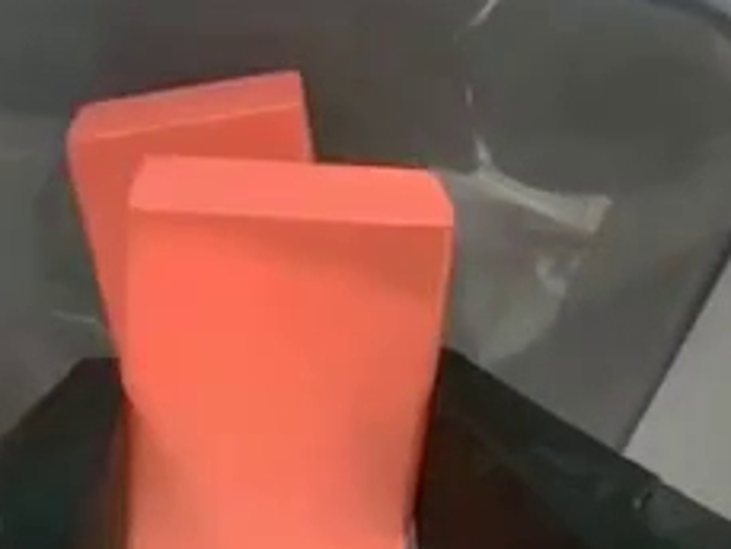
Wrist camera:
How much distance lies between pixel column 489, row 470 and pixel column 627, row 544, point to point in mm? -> Roughly 15 mm
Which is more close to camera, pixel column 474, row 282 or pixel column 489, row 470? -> Pixel column 489, row 470
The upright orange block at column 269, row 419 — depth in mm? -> Roughly 99 mm
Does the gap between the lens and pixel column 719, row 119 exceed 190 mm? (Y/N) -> N
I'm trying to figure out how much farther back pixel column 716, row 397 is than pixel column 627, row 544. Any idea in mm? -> Roughly 98 mm
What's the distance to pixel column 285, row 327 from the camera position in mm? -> Roughly 96 mm
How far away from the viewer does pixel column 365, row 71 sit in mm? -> Roughly 142 mm
